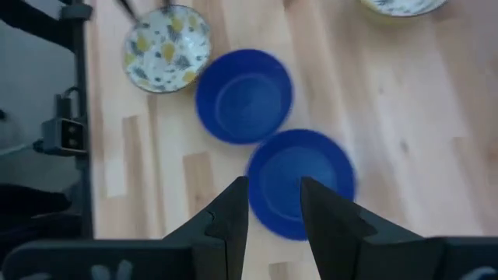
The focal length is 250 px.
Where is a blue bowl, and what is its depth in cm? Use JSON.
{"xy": [244, 89], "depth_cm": 34.3}
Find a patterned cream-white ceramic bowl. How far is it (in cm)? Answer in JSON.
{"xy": [166, 43], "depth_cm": 35.7}
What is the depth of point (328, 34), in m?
0.340
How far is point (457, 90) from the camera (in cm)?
30.0
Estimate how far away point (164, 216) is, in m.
0.332
